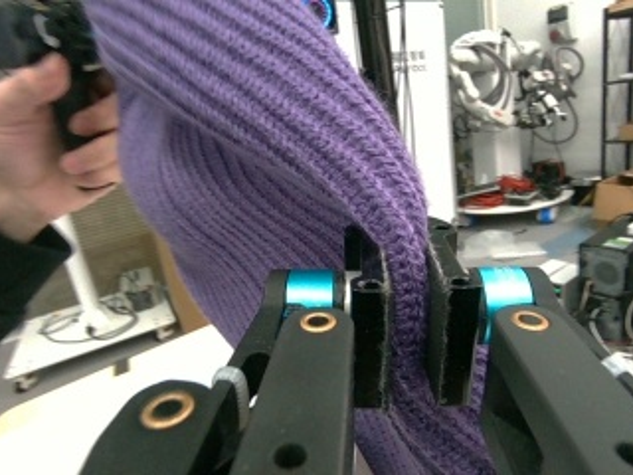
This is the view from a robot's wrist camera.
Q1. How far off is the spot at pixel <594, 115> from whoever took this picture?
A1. 279.7 centimeters.

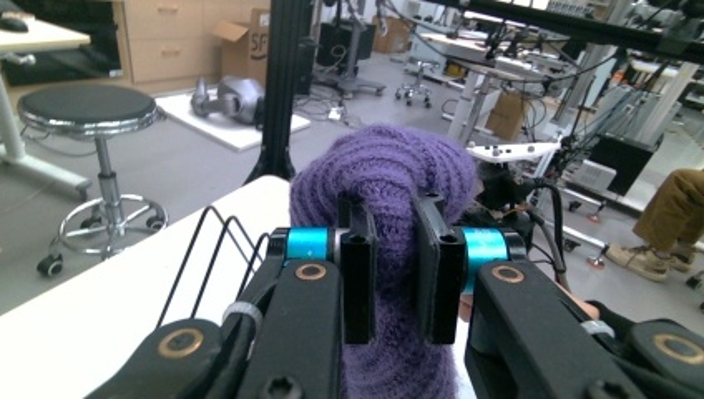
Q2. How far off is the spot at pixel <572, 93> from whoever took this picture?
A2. 186.6 centimeters.

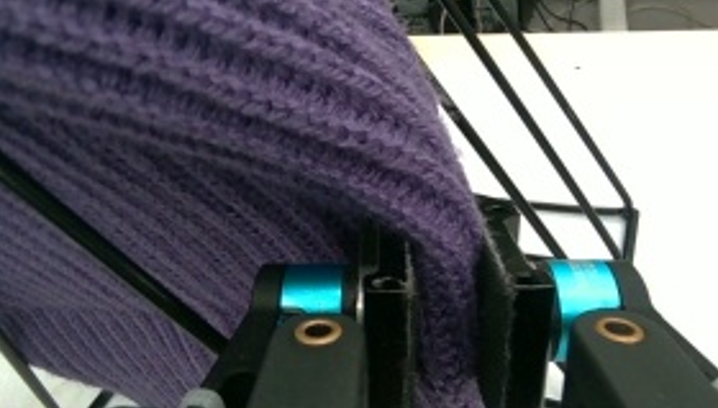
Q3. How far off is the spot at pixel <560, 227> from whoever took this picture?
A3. 24.0 centimeters.

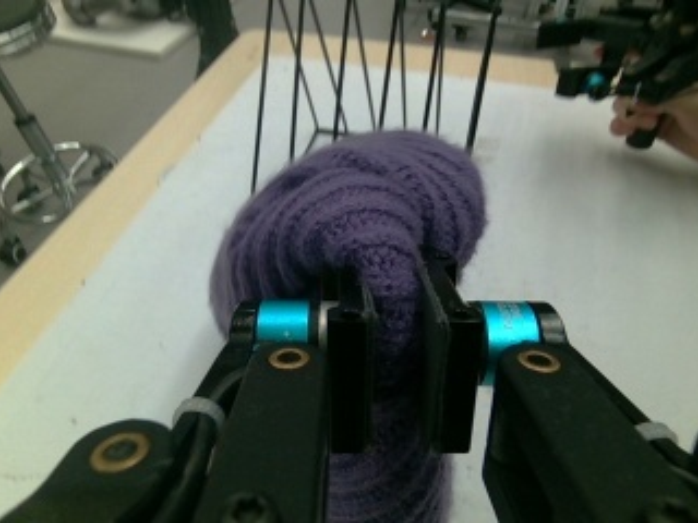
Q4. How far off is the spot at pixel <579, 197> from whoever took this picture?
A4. 44.1 centimeters.

